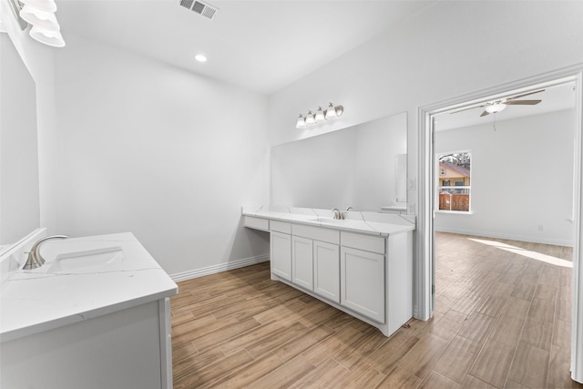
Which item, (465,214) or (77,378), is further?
(465,214)

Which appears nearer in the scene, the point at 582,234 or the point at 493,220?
the point at 582,234

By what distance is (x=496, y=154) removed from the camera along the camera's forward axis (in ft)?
18.0

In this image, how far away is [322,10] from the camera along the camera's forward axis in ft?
6.97

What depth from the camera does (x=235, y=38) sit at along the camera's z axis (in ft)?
8.25

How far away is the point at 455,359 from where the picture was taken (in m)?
1.65

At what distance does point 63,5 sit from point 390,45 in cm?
304

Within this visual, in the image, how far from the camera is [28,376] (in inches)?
26.9

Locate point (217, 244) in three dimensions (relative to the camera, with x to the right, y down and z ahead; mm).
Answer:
(-1103, 744, 3436)

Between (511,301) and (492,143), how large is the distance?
4.58m

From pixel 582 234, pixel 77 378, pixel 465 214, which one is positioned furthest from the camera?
pixel 465 214

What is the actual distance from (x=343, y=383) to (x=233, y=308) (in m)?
1.33

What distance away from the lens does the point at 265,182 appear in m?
4.00

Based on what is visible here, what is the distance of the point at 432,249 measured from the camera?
2.21 meters

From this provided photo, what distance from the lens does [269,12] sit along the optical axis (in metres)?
2.15

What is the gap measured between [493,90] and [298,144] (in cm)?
229

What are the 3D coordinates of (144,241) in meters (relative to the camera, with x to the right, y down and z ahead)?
(-1.80, 0.58, 2.83)

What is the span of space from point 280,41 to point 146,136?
1.95 metres

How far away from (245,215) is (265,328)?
1888 millimetres

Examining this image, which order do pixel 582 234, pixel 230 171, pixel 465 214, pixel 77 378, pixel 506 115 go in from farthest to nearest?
pixel 465 214
pixel 506 115
pixel 230 171
pixel 582 234
pixel 77 378

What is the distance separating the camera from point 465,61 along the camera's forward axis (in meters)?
1.88

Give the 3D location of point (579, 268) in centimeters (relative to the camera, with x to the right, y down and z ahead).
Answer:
(176, 45, 141)

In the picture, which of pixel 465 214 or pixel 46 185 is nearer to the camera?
pixel 46 185
